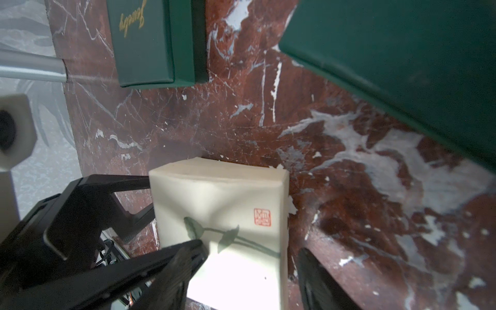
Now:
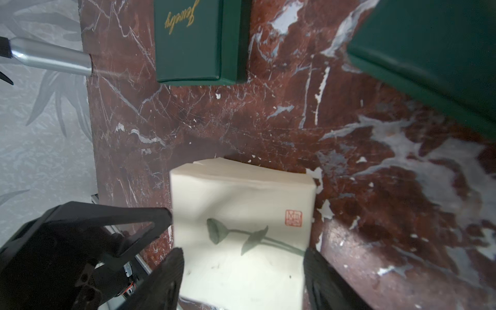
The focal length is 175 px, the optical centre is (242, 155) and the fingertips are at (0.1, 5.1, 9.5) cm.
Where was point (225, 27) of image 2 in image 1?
[175, 27]
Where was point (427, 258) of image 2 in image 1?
[380, 247]
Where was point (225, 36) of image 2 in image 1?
[176, 37]
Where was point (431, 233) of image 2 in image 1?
[382, 222]
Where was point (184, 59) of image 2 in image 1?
[141, 63]
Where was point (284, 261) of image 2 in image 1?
[257, 262]
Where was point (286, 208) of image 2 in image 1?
[254, 206]
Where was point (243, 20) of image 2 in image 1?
[197, 18]
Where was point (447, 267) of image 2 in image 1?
[397, 254]
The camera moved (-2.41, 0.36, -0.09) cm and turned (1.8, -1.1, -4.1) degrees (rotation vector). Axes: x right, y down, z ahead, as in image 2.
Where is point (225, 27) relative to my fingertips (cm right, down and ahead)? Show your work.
Same point in image 1: (175, 27)
Lens distortion: small
With the camera's turn undone = (175, 27) rotated by (-1.8, 1.1, 4.1) degrees = (189, 32)
Disparity in x = 189 - 225 = -36 px
Pixels from centre = 189 - 242 = -53 px
Depth = (focal length * move right - pixels from centre * move ahead) / disparity = (175 * (-2.41) - (-53) * (-0.09)) / (-36) = (-421.75 - 4.77) / (-36) = -426.52 / (-36) = 11.8 cm
Right of the camera: about -1.1 cm
Down from the camera: about -8.1 cm
Offset = (right, down, depth) - fingertips = (-1.1, -8.1, 11.8) - (0.1, 5.1, 9.5) = (-1.2, -13.2, 2.3) cm
Between the fingers? no
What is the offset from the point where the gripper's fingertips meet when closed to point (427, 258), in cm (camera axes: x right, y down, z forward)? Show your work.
Same point in image 1: (380, 247)
Lens distortion: small
With the camera's turn undone = (380, 247) rotated by (-1.8, 1.1, 4.1) degrees = (381, 266)
Disparity in x = 381 - 427 = -46 px
Pixels from centre = 381 - 242 = 139 px
Depth = (focal length * move right - pixels from centre * move ahead) / disparity = (175 * (-2.41) - 139 * (-0.09)) / (-46) = (-421.75 - (-12.51)) / (-46) = -409.24 / (-46) = 8.9 cm
Right of the camera: about 9.5 cm
Down from the camera: about 4.9 cm
Offset = (right, down, depth) - fingertips = (9.5, 4.9, 8.9) - (0.1, 5.1, 9.5) = (9.4, -0.2, -0.6) cm
Between the fingers? no
